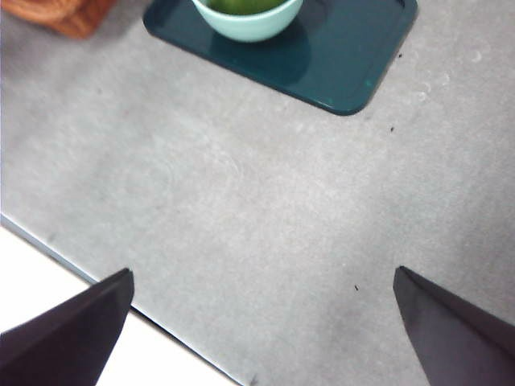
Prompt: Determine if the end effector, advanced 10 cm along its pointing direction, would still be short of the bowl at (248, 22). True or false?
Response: true

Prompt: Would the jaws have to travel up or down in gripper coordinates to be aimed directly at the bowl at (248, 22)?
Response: up

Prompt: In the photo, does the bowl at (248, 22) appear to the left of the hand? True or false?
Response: true

